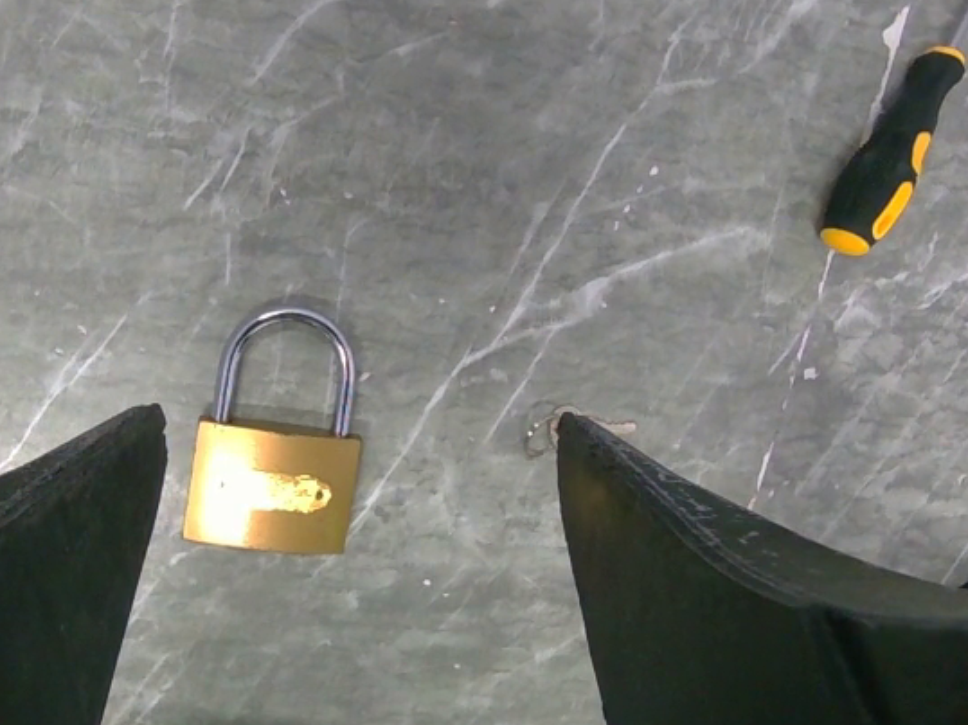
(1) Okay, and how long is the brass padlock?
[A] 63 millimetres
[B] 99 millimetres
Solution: B
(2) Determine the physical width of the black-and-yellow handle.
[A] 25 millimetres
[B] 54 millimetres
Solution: A
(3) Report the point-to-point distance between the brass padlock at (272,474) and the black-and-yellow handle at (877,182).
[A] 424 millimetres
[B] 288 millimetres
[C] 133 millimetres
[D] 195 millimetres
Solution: B
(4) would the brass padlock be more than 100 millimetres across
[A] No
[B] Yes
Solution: A
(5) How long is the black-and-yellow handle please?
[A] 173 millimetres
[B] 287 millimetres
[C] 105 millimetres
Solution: C
